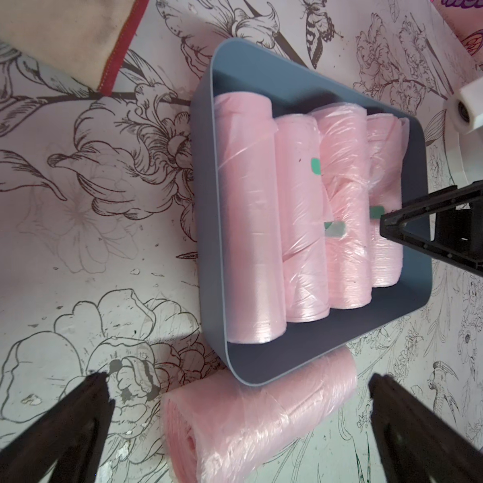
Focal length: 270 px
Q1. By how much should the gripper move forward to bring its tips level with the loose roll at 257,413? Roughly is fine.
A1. 0.03 meters

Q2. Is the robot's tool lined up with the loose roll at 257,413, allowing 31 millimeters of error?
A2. no

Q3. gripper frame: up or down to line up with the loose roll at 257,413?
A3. down

